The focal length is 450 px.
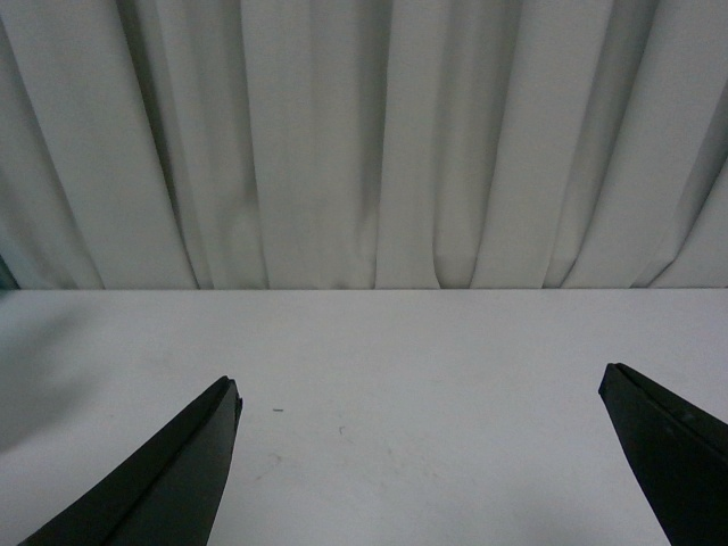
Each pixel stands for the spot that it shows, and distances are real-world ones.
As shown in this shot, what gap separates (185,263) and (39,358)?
197mm

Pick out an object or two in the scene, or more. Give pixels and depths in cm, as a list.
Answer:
- curtain (364, 137): 49.4 cm

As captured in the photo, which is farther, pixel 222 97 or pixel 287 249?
pixel 287 249

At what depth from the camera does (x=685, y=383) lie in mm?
459

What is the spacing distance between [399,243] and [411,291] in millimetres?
86

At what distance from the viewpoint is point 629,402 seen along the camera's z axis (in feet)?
0.299

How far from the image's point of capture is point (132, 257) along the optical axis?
1.953 ft

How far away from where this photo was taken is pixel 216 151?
510 mm

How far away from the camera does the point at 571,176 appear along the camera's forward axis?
20.43 inches

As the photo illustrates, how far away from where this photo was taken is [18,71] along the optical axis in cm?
46.9

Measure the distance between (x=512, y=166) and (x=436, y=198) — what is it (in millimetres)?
91

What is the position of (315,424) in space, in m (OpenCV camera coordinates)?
(-0.045, 0.136, 0.421)

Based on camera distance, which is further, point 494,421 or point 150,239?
point 150,239

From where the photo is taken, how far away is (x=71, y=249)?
23.49 inches

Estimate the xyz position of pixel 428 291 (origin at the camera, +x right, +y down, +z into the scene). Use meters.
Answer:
(0.087, 0.018, 0.616)

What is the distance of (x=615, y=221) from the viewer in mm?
537

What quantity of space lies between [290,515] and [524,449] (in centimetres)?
20.5

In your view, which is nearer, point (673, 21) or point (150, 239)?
point (673, 21)
